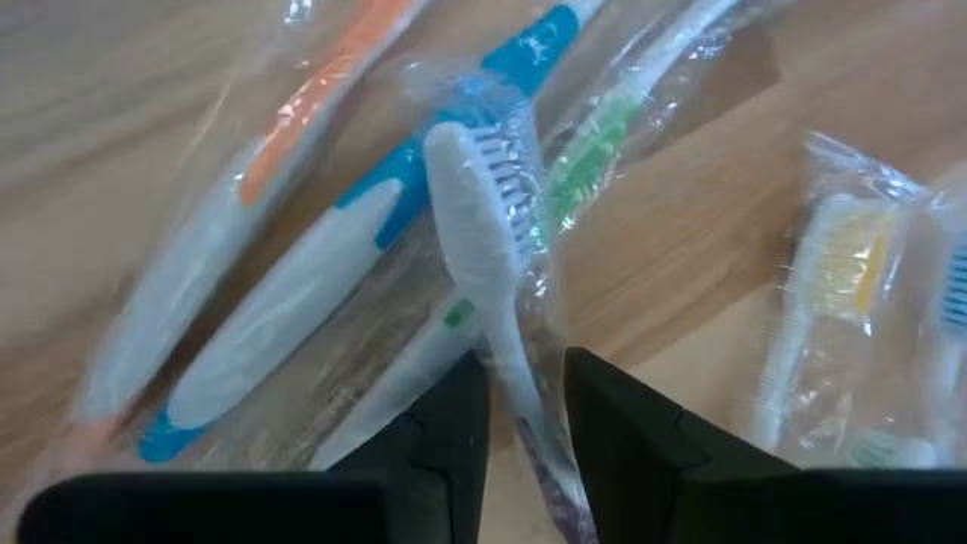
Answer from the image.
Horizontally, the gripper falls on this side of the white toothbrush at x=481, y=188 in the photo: right
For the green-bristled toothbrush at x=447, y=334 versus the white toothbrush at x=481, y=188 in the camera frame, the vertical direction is down.
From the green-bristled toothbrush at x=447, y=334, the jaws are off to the right as seen in the photo.
